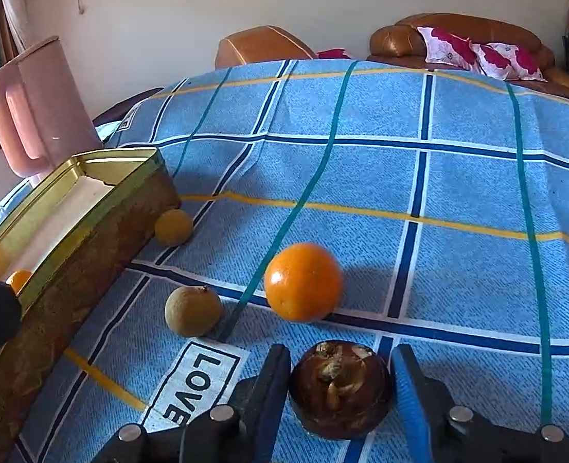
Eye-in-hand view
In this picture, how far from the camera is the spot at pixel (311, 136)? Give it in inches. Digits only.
10.6
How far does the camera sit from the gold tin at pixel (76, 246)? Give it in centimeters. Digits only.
17.4
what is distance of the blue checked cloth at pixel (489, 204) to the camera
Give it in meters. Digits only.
0.180
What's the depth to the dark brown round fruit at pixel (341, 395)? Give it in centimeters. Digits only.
9.4
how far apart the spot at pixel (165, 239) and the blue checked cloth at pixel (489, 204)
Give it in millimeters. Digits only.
222
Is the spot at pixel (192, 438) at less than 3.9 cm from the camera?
No
